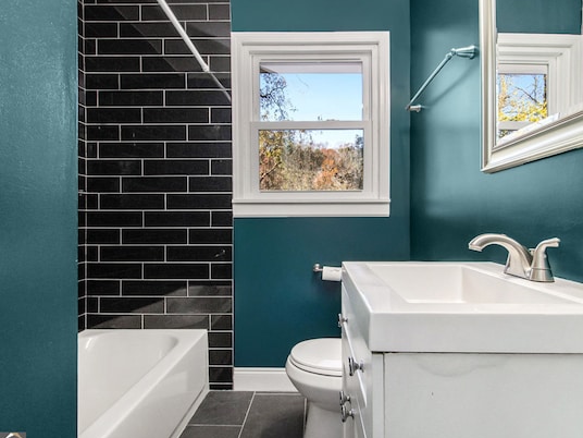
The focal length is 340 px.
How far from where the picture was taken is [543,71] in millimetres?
868

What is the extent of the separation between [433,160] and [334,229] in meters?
0.69

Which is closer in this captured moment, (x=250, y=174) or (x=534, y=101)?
(x=534, y=101)

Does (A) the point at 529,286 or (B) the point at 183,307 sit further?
(B) the point at 183,307

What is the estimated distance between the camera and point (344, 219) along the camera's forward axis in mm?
2075

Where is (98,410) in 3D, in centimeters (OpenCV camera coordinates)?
(-102, 101, 182)

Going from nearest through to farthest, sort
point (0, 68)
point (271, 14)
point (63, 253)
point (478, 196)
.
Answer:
point (0, 68), point (63, 253), point (478, 196), point (271, 14)

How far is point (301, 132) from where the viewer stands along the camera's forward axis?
2150 millimetres

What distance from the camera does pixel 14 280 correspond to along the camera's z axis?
606 millimetres

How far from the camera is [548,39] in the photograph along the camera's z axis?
86cm

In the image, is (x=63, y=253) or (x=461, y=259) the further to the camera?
(x=461, y=259)

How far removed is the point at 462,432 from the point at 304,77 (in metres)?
2.08

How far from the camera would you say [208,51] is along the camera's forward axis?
2124 mm

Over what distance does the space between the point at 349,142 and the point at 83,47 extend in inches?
68.4

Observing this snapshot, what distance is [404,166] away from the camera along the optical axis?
2069mm

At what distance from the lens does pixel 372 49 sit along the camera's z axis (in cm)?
207

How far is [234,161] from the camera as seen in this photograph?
2128 millimetres

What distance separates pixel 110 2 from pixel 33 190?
2059 mm

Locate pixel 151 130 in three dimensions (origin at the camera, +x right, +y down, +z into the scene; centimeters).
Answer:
(-87, -55, 215)

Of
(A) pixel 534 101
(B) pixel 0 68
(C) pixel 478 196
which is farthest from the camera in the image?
(C) pixel 478 196

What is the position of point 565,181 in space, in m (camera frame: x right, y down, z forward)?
(0.68, -0.09, 0.81)

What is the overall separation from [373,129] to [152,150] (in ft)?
4.54

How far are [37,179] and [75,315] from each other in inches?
12.0
